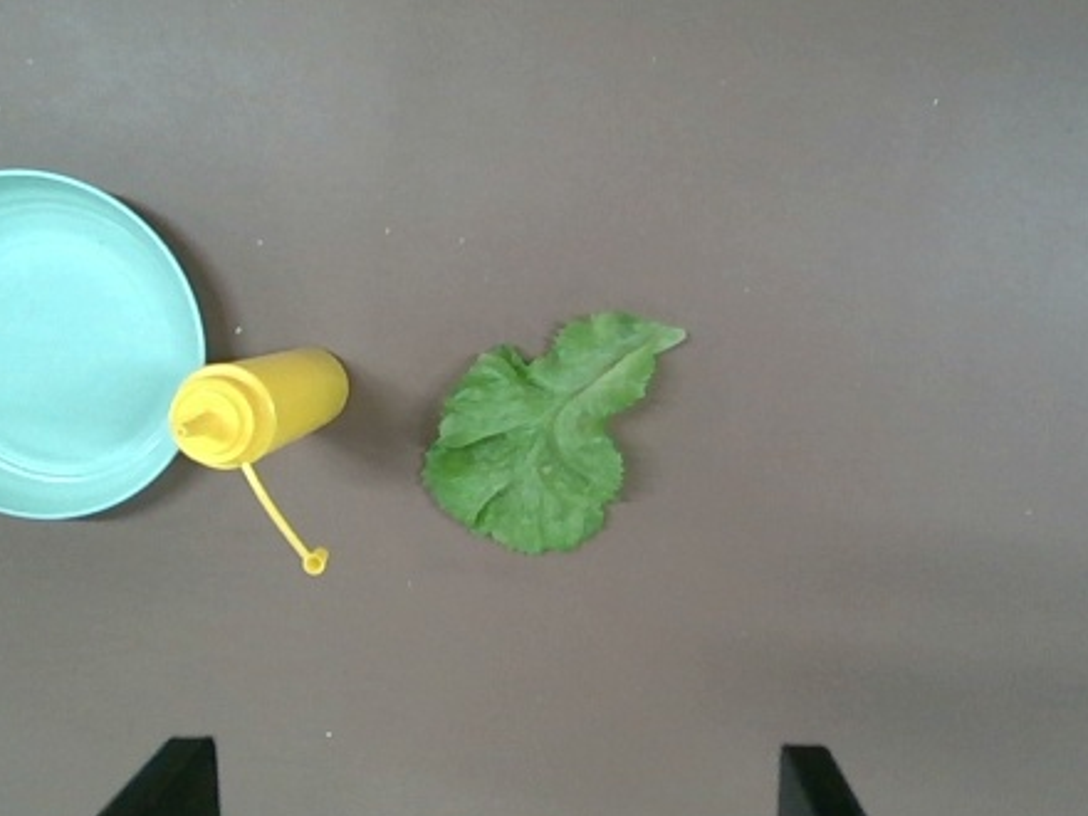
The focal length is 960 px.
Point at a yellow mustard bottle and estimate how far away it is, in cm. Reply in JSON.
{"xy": [258, 409], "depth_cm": 42.3}
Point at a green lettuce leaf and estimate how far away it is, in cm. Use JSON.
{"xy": [542, 426], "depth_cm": 55.1}
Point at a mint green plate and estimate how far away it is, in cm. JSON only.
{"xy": [21, 342], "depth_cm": 55.8}
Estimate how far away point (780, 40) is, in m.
0.527
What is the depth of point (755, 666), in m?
0.583
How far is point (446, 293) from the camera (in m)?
0.554
